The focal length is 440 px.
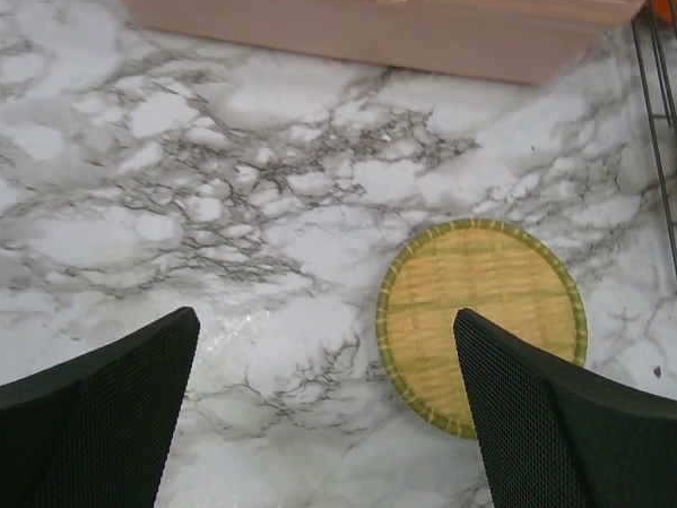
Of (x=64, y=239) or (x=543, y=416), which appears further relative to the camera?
(x=64, y=239)

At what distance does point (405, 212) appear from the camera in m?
0.393

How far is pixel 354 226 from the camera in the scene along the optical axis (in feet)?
1.265

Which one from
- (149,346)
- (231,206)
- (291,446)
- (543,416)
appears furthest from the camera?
(231,206)

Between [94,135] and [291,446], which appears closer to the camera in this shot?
[291,446]

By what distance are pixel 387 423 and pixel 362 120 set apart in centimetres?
26.6

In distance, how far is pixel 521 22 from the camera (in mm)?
338

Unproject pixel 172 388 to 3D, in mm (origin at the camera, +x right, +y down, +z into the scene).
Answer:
(-49, 40, 129)

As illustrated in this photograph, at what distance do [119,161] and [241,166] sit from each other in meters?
0.103

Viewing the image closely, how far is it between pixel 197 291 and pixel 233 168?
11.1cm

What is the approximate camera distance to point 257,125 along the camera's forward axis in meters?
0.399

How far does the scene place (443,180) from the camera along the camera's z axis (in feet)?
1.327

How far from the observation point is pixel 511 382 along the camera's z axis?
0.100 m

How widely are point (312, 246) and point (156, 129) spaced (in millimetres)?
171

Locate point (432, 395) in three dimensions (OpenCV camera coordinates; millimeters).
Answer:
(73, 110, 342)

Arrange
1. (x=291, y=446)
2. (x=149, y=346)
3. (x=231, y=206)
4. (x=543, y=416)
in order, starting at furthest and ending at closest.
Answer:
(x=231, y=206), (x=291, y=446), (x=149, y=346), (x=543, y=416)

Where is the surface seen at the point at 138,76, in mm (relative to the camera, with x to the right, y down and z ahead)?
(-179, -159, 399)

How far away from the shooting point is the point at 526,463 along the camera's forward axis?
3.60 inches

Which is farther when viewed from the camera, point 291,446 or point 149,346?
point 291,446

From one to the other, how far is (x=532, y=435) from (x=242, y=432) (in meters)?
0.293

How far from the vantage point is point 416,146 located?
16.12 inches

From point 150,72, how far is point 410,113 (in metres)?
0.239

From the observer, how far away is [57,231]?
360mm
